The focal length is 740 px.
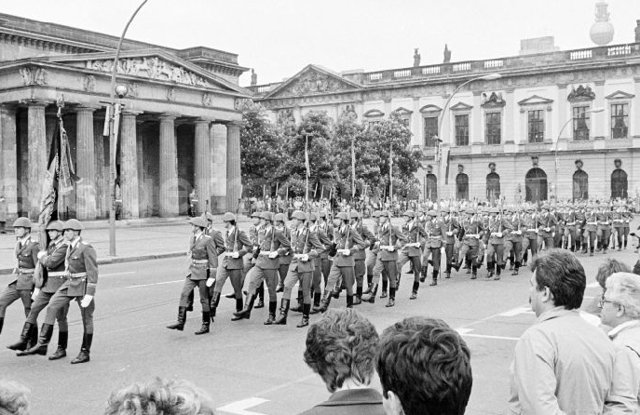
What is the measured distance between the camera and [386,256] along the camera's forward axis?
15148 mm

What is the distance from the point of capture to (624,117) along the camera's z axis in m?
62.8

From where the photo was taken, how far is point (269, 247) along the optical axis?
13638mm

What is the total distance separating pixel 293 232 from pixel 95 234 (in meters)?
23.1

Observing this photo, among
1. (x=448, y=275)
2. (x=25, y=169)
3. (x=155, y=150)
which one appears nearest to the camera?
(x=448, y=275)

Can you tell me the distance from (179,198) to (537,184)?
34.5 metres

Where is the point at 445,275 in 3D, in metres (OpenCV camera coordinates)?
(3.49, 1.90, 20.47)

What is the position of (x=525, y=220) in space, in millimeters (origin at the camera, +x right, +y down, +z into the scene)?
(6656, 436, 23779)

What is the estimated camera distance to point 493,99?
224 ft

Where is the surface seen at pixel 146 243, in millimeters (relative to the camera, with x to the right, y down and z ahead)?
(-6978, 1447, 30102)

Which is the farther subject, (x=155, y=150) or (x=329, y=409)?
(x=155, y=150)

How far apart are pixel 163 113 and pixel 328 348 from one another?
139 ft

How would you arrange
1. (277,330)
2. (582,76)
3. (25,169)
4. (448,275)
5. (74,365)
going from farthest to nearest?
(582,76) → (25,169) → (448,275) → (277,330) → (74,365)

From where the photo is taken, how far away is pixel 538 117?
6656 centimetres

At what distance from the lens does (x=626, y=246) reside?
3149 centimetres

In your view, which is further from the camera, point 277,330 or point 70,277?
point 277,330

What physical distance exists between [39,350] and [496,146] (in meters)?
62.7

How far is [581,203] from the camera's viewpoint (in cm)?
3054

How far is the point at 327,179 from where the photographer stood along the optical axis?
50.1 meters

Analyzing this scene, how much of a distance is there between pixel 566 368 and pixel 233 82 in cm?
5225

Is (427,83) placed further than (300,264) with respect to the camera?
Yes

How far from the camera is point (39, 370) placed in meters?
9.14

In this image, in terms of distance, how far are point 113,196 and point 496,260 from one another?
1256 centimetres
